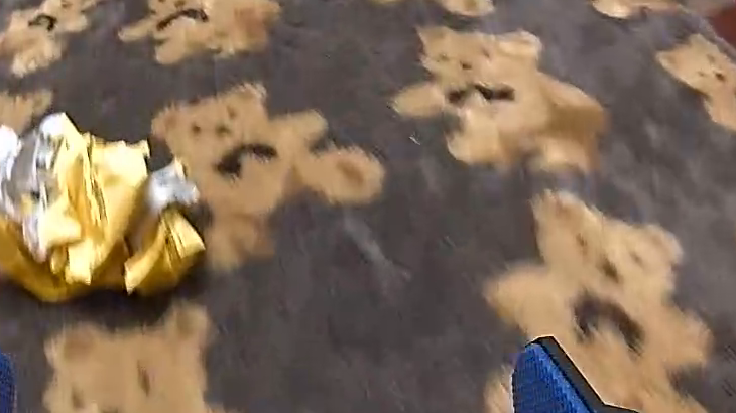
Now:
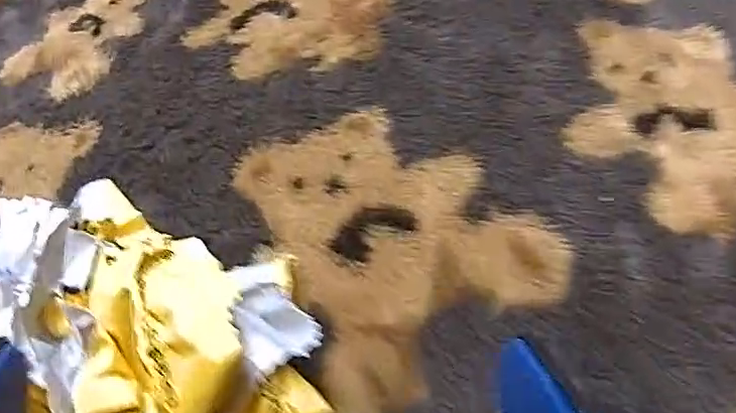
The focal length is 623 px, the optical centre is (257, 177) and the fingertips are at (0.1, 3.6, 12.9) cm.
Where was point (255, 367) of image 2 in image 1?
[157, 200]
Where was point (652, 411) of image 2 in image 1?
[433, 268]
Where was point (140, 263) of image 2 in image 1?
[87, 144]
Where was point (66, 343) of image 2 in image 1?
[32, 206]
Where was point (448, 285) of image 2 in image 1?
[293, 189]
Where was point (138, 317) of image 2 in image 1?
[86, 172]
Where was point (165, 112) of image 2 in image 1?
[103, 84]
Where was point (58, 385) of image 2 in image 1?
[27, 230]
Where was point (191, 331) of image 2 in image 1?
[119, 170]
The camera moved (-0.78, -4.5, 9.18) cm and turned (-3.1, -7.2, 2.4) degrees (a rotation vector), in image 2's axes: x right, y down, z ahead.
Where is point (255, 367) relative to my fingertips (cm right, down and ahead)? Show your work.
In image 1: (157, 200)
Lens distortion: small
Corrected for the turn = (157, 200) rotated by (3.1, 7.2, -2.4) degrees = (236, 169)
Disparity in y = 169 - 367 = -198 px
Pixels from centre = 169 - 177 = -8 px
Depth = (focal length * move down - pixels from centre * move ahead) / disparity = (623 * (-4.5) - (-8) * 9.18) / (-198) = (-2803.5 - (-73.44)) / (-198) = -2730.06 / (-198) = 13.8 cm
Right of the camera ~ 0.0 cm
Down from the camera ~ 4.4 cm
Offset = (right, down, depth) - fingertips = (0.0, 4.4, 13.8) - (0.1, 3.6, 12.9) = (-0.1, 0.8, 0.9) cm
Is that point where the fingertips would close? maybe
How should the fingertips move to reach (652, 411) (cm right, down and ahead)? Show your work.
In image 1: (433, 268)
Lens distortion: too large to triangulate
Depth by eye ~ 13.7 cm
Right of the camera ~ 10.9 cm
Down from the camera ~ 6.5 cm
Offset = (right, down, depth) - fingertips = (10.9, 6.5, 13.7) - (0.1, 3.6, 12.9) = (10.8, 2.9, 0.8) cm
Is that point where the fingertips would close? no
